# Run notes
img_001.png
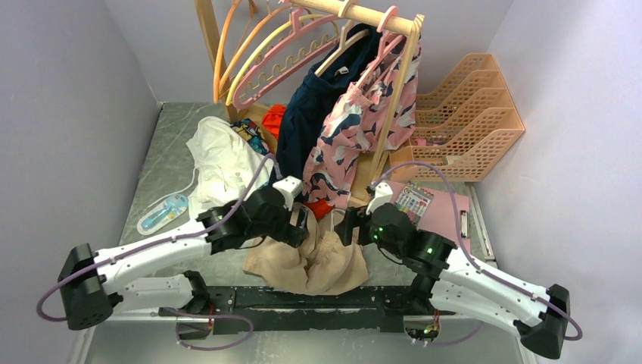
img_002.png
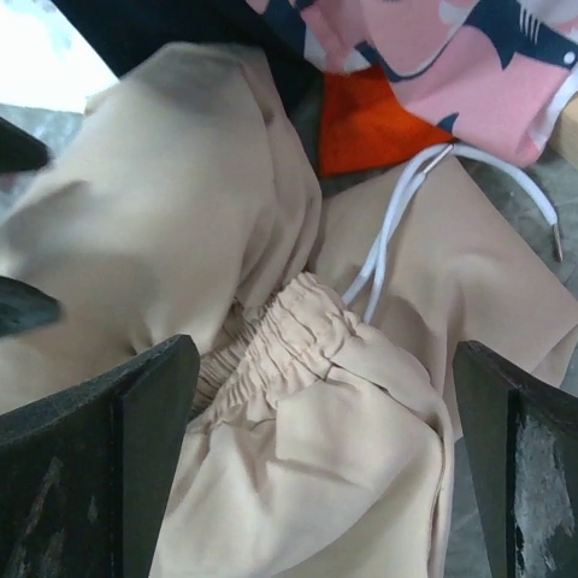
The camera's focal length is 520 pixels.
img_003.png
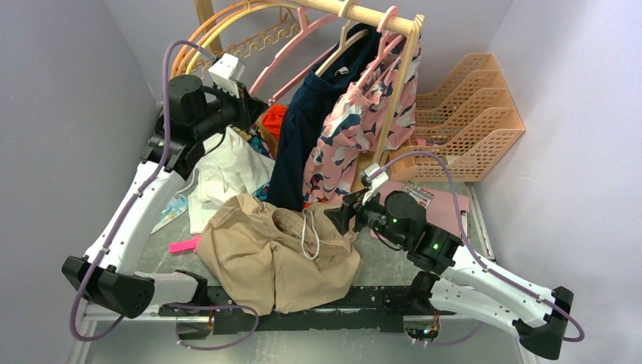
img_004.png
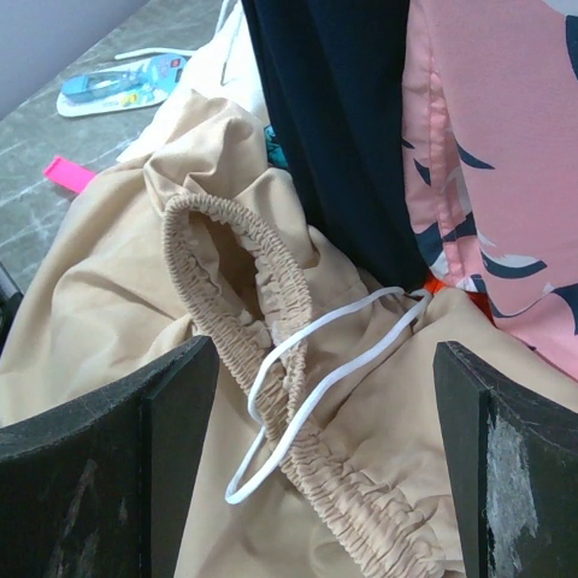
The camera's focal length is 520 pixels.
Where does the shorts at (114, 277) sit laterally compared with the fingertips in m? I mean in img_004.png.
Roughly 0.184 meters to the left.
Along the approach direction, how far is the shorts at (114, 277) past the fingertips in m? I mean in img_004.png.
0.198 meters more.
